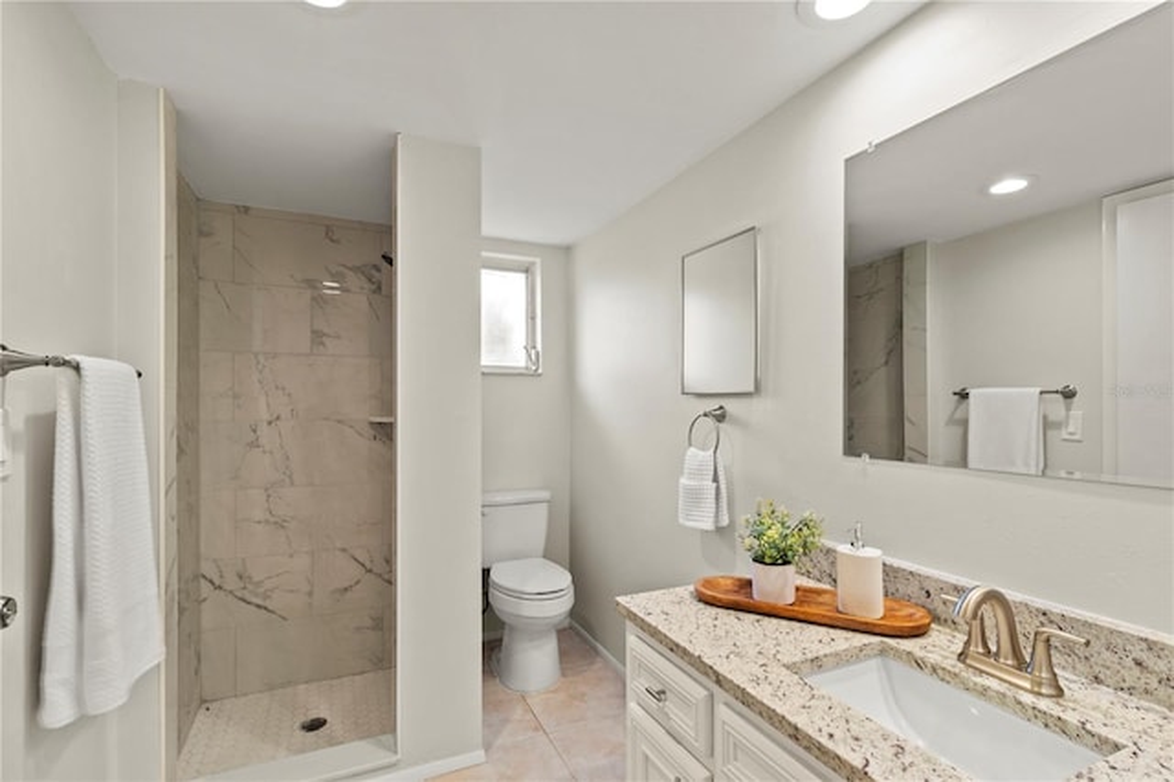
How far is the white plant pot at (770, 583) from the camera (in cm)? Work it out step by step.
Edge pixels: (751, 582), (796, 582)
Actual size: about 10.9 cm
Apparent size = 796 - 751 = 45 px
Focal length: about 560 px
Distance from the camera = focal length * actual size / apparent size = 560 * 10.9 / 45 = 135.6 cm
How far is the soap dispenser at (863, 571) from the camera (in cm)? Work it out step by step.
Edge pixels: (860, 524), (860, 618)
Actual size: about 21.5 cm
Apparent size = 618 - 524 = 94 px
Distance from the camera = focal length * actual size / apparent size = 560 * 21.5 / 94 = 128.1 cm
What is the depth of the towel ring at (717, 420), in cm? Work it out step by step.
Edge pixels: (687, 433), (727, 414)
Actual size: about 16.0 cm
Apparent size = sqrt((727 - 687)^2 + (433 - 414)^2) = 44 px
Distance from the camera = focal length * actual size / apparent size = 560 * 16.0 / 44 = 203.6 cm
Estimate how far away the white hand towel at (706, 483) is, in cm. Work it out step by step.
Edge pixels: (703, 449), (703, 530)
Actual size: about 28.1 cm
Apparent size = 530 - 449 = 81 px
Distance from the camera = focal length * actual size / apparent size = 560 * 28.1 / 81 = 194.3 cm
